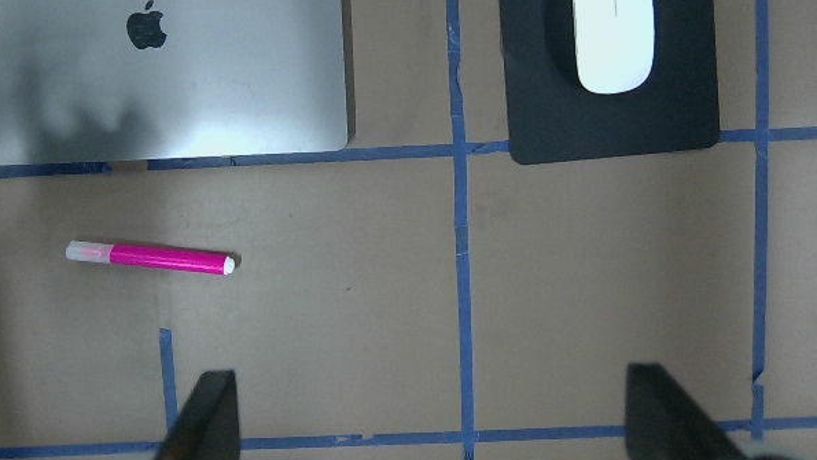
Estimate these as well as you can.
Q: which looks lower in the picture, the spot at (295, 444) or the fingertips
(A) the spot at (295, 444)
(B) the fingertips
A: A
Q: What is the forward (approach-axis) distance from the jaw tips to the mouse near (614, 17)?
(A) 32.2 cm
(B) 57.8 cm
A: A
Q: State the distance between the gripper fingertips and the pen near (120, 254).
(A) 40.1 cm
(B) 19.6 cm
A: A
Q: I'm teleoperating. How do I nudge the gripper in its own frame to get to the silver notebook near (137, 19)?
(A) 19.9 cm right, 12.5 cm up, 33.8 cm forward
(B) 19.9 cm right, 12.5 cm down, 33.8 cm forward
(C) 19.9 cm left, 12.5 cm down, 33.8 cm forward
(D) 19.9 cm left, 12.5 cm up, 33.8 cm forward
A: D
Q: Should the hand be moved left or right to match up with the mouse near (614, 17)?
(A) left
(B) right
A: B
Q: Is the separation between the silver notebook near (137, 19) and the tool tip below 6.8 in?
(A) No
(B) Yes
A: A
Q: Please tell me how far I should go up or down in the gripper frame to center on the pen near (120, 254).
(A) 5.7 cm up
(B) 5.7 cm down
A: B
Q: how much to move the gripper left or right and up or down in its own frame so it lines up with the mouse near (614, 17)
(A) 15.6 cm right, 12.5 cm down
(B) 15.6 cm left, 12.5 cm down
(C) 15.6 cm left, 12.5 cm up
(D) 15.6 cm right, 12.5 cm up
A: D
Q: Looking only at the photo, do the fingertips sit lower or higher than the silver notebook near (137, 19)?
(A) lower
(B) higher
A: A
